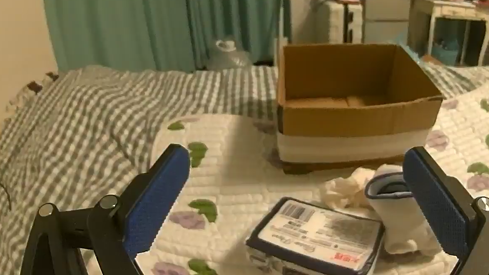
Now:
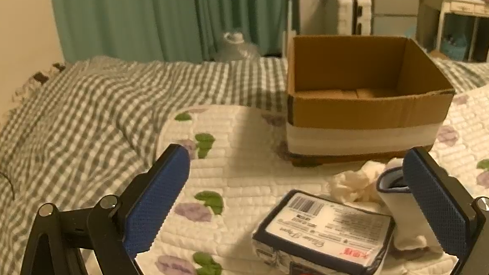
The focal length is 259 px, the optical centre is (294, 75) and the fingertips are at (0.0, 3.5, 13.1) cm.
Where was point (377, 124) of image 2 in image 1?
[366, 131]
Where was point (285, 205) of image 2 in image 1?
[277, 212]
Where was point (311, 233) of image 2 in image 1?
[302, 239]
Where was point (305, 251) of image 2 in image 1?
[297, 257]
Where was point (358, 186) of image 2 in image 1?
[348, 192]
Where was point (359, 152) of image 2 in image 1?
[349, 159]
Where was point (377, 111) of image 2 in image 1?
[367, 118]
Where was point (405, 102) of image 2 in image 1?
[393, 109]
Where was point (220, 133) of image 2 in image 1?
[213, 142]
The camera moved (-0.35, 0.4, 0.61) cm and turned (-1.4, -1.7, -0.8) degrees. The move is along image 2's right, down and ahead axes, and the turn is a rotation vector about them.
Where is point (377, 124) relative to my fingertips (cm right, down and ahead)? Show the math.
Match in image 1: (366, 131)
Lens distortion: small
Corrected for the turn = (366, 131) rotated by (1.4, 1.7, 0.8) degrees = (373, 126)
Parallax in x = 373 - 377 = -4 px, too small to triangulate
Depth ≈ 29.1 cm
Right of the camera ≈ 9.7 cm
Down from the camera ≈ 5.8 cm
From the fingertips = (right, down, depth) - fingertips = (9.7, 5.8, 29.1) - (0.0, 3.5, 13.1) = (9.7, 2.3, 16.0) cm
Between the fingers? no
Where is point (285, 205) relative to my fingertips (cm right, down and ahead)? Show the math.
Match in image 1: (277, 212)
Lens distortion: too large to triangulate
Depth ≈ 22.4 cm
Right of the camera ≈ -0.9 cm
Down from the camera ≈ 12.4 cm
From the fingertips = (right, down, depth) - fingertips = (-0.9, 12.4, 22.4) - (0.0, 3.5, 13.1) = (-0.9, 8.9, 9.3) cm
Between the fingers? no
